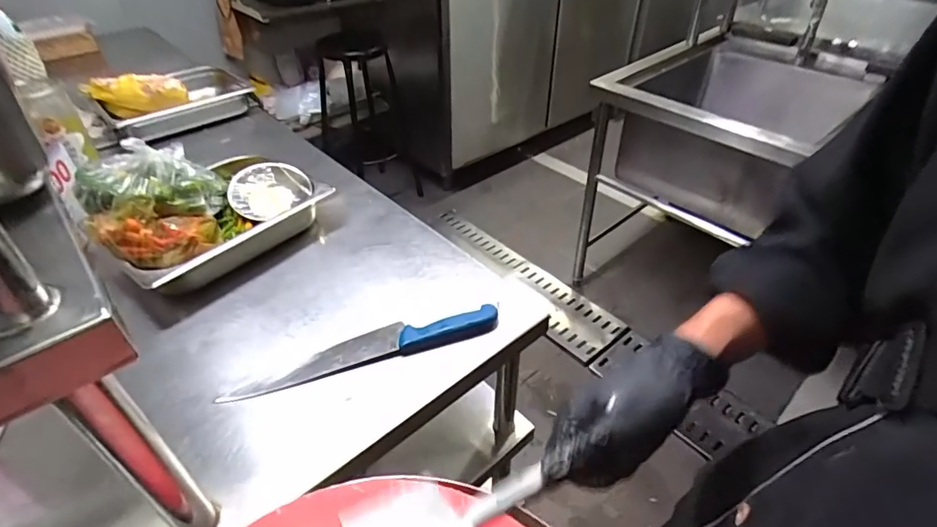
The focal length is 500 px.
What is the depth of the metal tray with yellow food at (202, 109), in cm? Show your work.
Edge pixels: (105, 125), (249, 82)
True size parallel to the image plane ≈ 35.7 cm
Size in pixels = √((249 − 105)² + (125 − 82)²) = 150 px
Depth = focal length × true size ÷ size in pixels = 500 × 35.7 ÷ 150 = 119.0 cm
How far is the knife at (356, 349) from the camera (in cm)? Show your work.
Edge pixels: (215, 400), (497, 323)
True size parallel to the image plane ≈ 38.7 cm
Size in pixels = √((497 − 215)² + (400 − 323)²) = 292 px
Depth = focal length × true size ÷ size in pixels = 500 × 38.7 ÷ 292 = 66.3 cm
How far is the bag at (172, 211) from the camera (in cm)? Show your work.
Edge pixels: (99, 243), (224, 178)
True size parallel to the image plane ≈ 21.5 cm
Size in pixels = √((224 − 99)² + (243 − 178)²) = 141 px
Depth = focal length × true size ÷ size in pixels = 500 × 21.5 ÷ 141 = 76.2 cm
